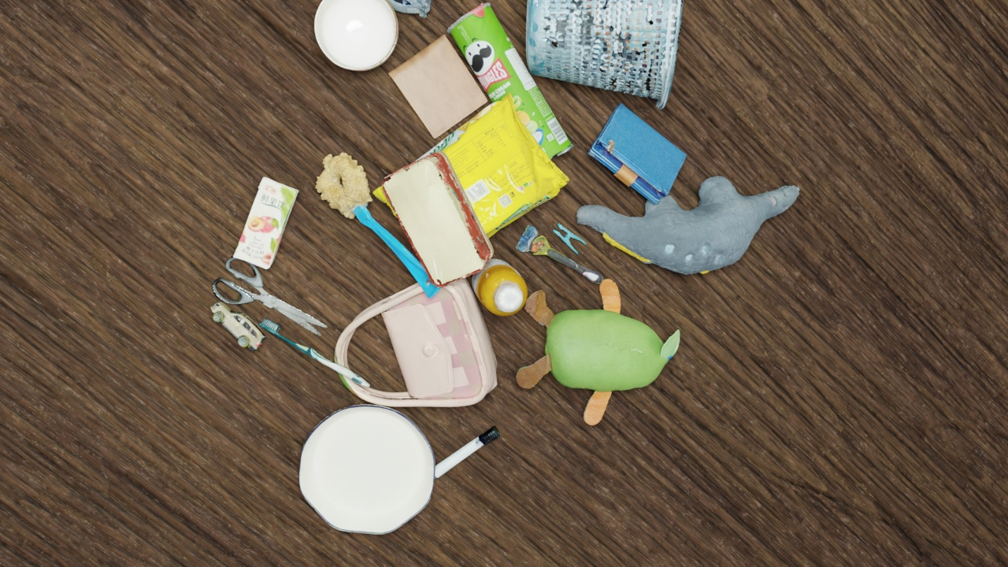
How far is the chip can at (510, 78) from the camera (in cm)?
104.2
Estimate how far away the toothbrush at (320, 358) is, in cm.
107.5
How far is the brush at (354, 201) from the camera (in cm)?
102.7
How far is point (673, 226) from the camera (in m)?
1.052
